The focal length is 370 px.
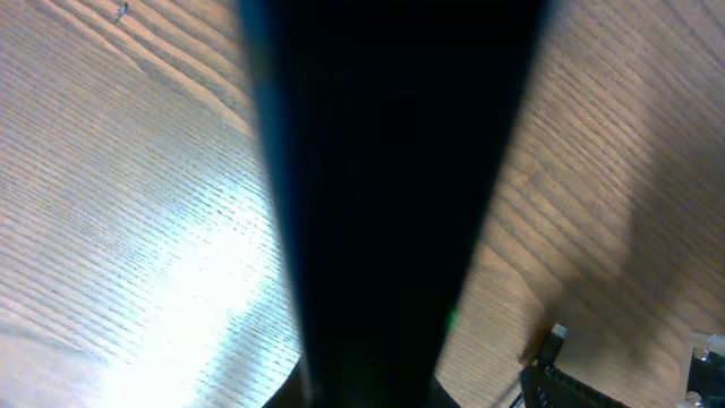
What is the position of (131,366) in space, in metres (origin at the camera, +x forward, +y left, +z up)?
(0.246, 0.158, -0.109)

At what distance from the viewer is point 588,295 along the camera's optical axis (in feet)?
0.84

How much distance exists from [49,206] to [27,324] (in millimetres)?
82

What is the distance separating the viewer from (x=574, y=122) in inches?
9.00

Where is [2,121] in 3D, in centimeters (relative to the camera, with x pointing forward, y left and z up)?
(20.6, 20.5, 4.7)

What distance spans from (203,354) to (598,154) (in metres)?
0.29

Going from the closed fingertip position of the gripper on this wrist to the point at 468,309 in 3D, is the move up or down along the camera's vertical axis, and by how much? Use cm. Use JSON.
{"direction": "down", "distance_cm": 3.9}

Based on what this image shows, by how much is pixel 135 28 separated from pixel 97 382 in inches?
9.02

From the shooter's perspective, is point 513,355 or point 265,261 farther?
point 513,355

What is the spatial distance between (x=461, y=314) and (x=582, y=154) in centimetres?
13.1

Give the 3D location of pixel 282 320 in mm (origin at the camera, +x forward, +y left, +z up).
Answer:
(246, 56, -77)

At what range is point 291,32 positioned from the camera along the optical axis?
0.678ft

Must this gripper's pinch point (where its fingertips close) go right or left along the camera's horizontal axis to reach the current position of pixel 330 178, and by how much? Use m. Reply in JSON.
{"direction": "left", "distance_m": 0.021}

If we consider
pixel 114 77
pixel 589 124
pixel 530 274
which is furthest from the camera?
pixel 530 274

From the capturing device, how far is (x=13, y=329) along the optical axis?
23.5 centimetres

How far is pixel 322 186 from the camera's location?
228mm

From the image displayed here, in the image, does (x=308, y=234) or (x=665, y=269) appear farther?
(x=665, y=269)

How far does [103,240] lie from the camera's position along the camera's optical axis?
22.5cm

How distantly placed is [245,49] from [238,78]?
0.054 ft

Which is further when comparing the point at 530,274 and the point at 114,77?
the point at 530,274

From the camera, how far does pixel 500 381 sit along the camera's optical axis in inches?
10.59

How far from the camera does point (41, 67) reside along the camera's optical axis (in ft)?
0.66

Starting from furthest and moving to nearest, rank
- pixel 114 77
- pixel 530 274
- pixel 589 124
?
pixel 530 274 → pixel 589 124 → pixel 114 77

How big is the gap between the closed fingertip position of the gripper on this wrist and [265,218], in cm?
15.0

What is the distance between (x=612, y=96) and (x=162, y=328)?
32.4 cm

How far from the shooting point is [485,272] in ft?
0.81

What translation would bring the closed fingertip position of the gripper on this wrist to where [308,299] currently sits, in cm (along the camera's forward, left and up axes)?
(14.9, 3.7, -2.9)
